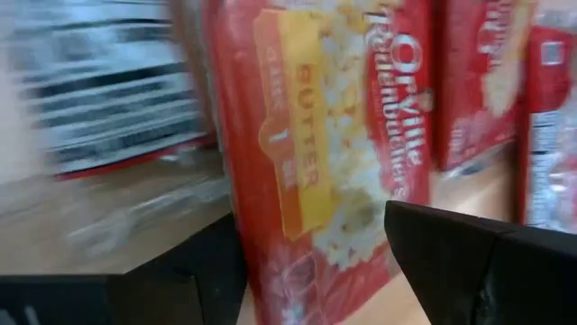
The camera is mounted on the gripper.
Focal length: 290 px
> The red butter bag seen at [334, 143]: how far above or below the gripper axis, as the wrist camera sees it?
2.8 cm up
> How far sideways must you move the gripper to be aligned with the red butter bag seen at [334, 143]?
0.4 cm right
